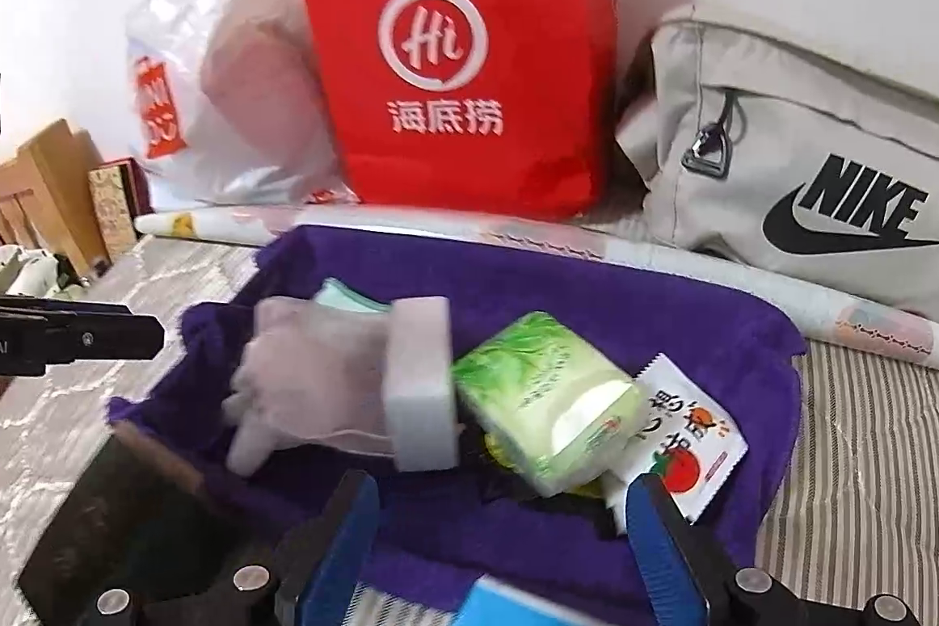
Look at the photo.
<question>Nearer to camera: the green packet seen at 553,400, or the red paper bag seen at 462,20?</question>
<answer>The green packet.</answer>
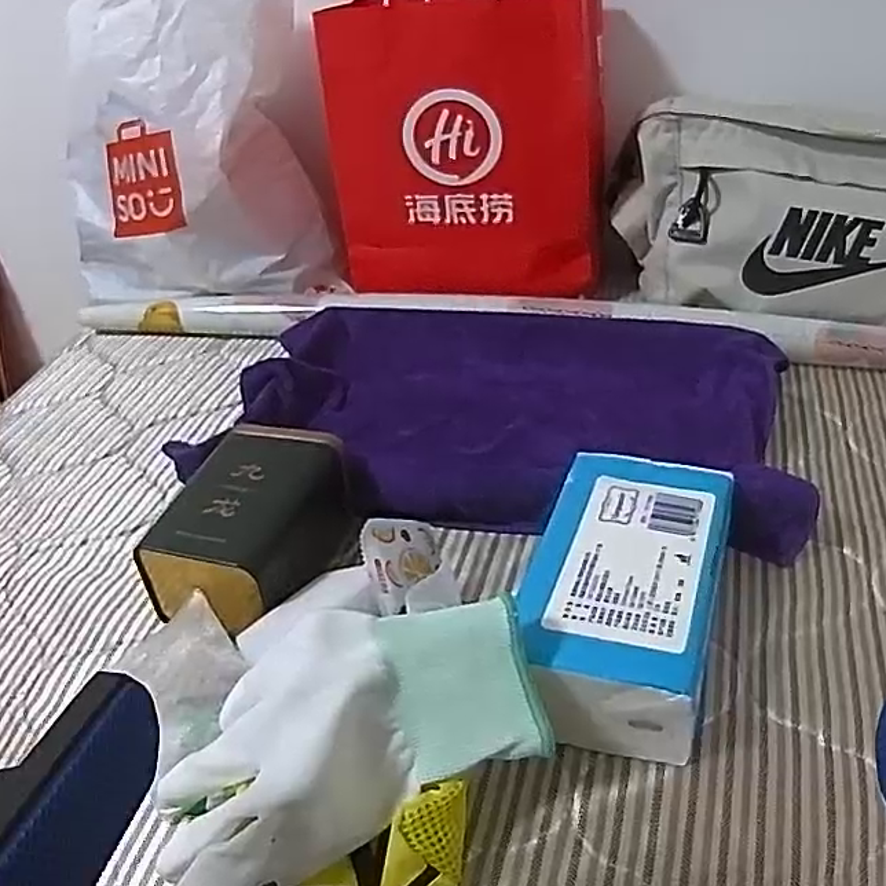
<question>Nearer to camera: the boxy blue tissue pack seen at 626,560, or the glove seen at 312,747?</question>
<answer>The glove.</answer>
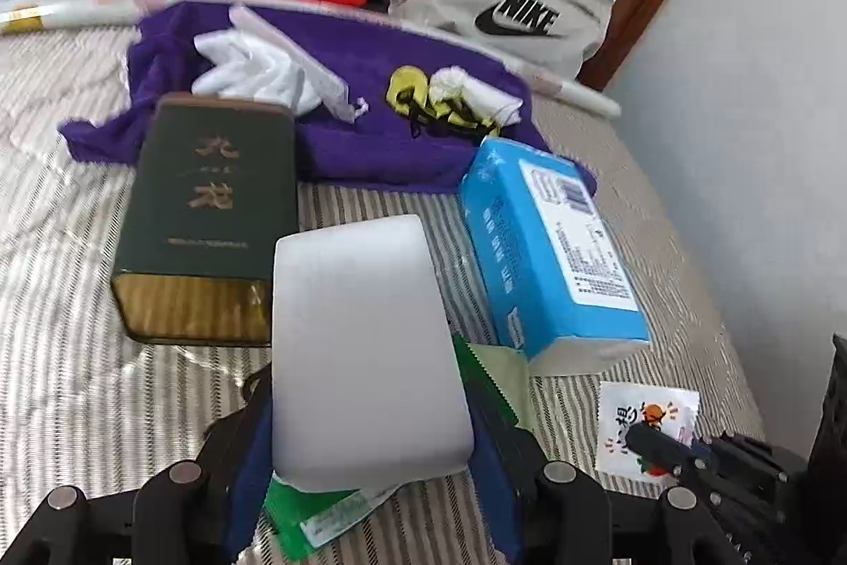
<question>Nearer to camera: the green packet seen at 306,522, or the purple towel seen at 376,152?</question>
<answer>The green packet.</answer>
